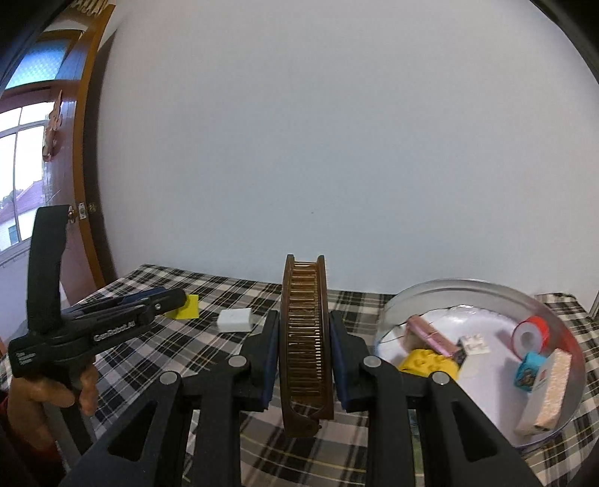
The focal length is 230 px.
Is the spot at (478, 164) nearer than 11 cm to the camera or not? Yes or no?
no
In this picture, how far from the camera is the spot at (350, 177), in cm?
approximately 34.4 cm
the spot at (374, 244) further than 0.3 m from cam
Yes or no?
yes
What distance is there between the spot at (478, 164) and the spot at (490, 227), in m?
approximately 0.106 m
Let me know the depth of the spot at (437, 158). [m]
approximately 0.284 m
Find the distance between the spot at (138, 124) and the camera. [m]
approximately 0.444 m
